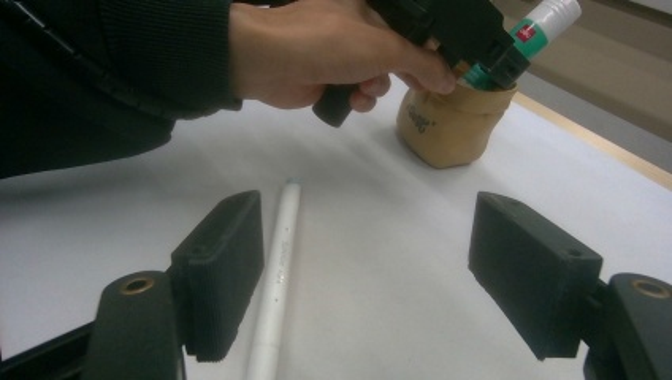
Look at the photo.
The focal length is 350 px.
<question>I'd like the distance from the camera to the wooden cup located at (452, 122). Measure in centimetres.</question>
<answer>roughly 27 cm</answer>
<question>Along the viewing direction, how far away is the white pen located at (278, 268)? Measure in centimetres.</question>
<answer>roughly 19 cm</answer>
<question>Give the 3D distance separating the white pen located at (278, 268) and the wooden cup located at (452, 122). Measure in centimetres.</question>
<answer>roughly 17 cm</answer>
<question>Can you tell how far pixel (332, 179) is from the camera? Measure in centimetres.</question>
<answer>roughly 27 cm</answer>
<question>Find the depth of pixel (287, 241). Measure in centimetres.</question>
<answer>roughly 20 cm</answer>
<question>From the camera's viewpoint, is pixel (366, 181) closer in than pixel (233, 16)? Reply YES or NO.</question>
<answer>NO</answer>
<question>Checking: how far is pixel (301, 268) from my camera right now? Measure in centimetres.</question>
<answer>roughly 20 cm</answer>
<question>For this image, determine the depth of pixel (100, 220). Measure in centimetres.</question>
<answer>roughly 20 cm</answer>
